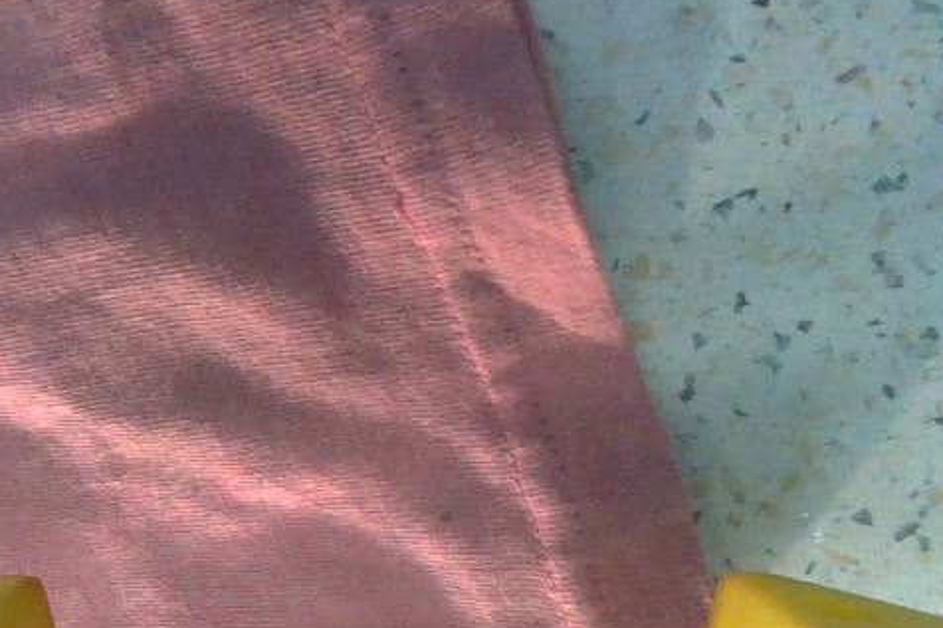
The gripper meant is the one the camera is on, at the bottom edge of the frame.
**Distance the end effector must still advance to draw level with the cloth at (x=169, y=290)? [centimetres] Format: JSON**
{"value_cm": 3.1}

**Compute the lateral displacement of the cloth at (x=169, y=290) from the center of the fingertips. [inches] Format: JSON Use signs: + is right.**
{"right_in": -1.1}

